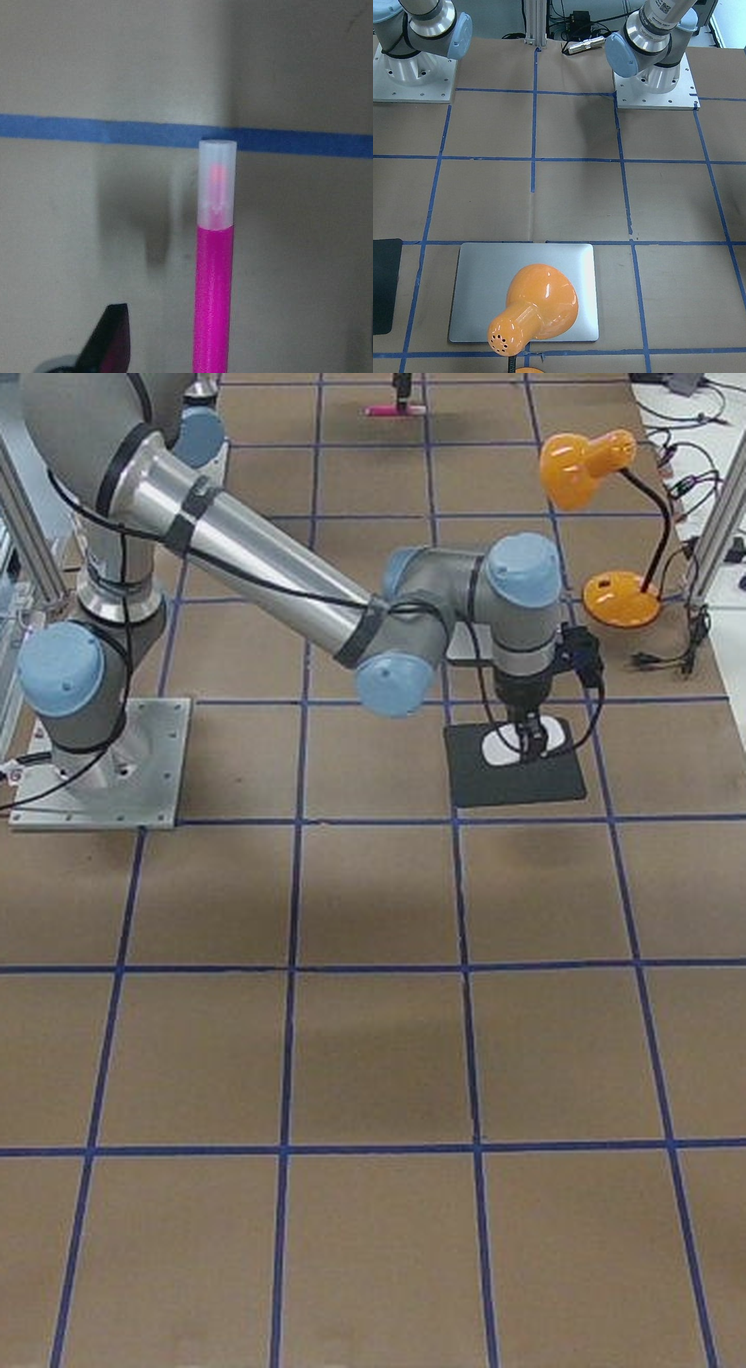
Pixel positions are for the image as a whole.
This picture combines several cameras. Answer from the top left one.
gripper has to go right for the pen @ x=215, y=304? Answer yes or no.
no
